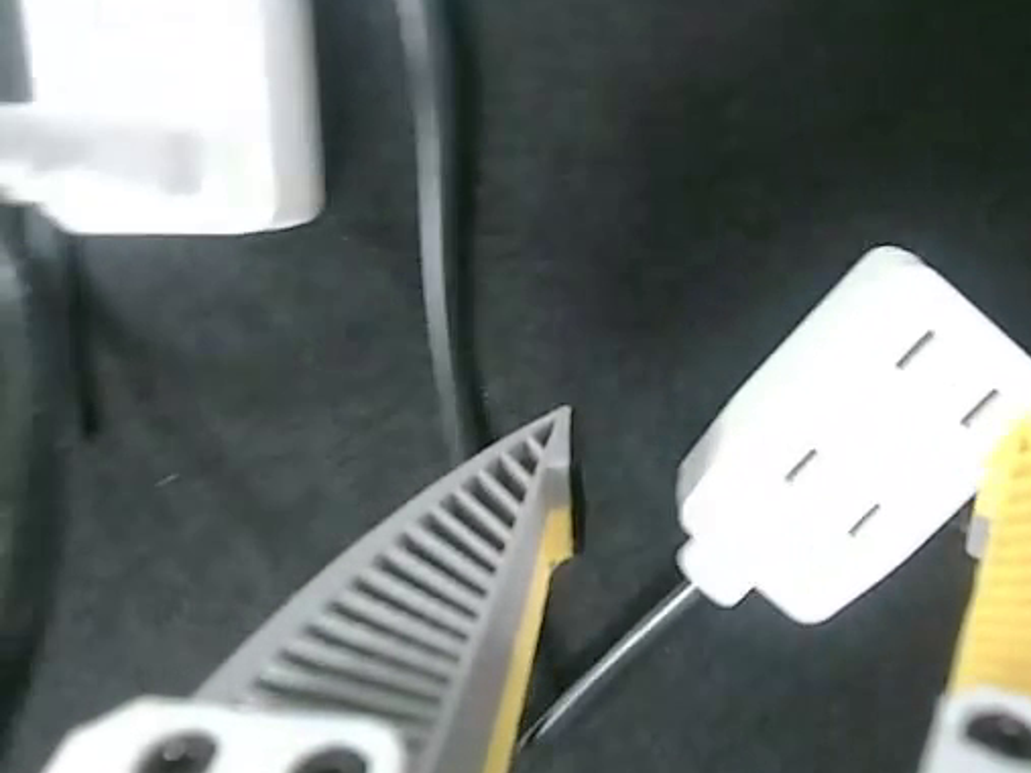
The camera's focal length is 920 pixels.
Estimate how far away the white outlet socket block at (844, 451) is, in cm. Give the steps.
Physical span ≈ 5.7 cm
Edge pixels: (704, 592), (983, 313)
Span in pixels = √((983 - 704)² + (592 - 313)²) = 395 px
Depth = focal length × physical span / span in pixels = 920 × 5.7 / 395 = 13.3 cm
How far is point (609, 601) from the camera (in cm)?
15.1
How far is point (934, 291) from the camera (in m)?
0.123
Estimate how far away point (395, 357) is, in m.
0.145
